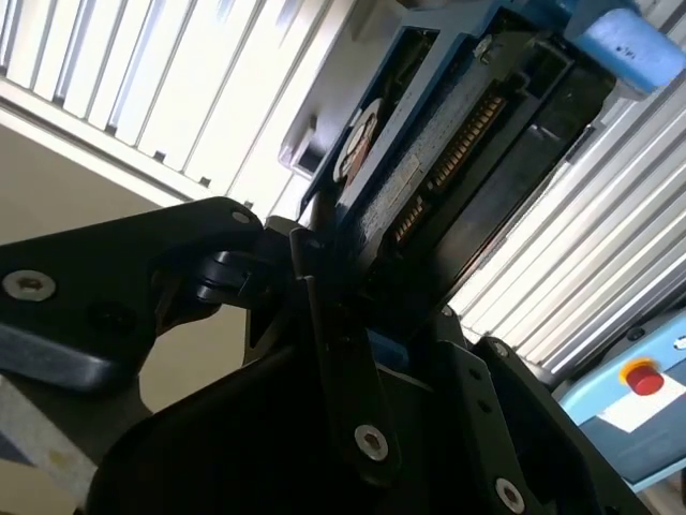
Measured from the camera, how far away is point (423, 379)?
100 millimetres

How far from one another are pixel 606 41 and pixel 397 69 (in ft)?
0.307

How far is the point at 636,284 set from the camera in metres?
0.420

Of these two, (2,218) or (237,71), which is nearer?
(237,71)

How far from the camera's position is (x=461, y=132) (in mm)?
94

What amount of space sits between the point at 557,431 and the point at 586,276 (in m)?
0.376

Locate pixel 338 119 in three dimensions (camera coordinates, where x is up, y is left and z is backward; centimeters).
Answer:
(10.9, 0.4, -32.4)

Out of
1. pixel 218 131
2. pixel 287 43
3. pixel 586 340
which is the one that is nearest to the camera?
pixel 287 43

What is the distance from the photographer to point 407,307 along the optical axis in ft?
0.351

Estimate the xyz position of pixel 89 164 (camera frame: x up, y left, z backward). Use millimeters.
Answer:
(79, 208, -343)

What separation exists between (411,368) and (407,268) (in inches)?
1.02

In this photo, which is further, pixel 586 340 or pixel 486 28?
pixel 586 340

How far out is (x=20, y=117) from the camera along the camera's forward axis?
0.325 meters

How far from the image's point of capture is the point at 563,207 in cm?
37.6

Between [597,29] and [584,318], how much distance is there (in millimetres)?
429

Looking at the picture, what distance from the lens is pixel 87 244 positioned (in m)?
0.075

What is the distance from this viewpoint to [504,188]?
0.299 feet

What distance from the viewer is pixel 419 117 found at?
0.116 metres

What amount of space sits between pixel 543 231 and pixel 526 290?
6.5cm

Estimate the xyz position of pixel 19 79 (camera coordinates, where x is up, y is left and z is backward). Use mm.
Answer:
(135, 241, -313)

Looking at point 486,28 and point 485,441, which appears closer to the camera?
point 485,441

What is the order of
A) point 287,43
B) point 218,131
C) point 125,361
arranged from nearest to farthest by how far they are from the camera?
1. point 125,361
2. point 287,43
3. point 218,131

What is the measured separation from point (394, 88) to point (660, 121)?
30.7 centimetres
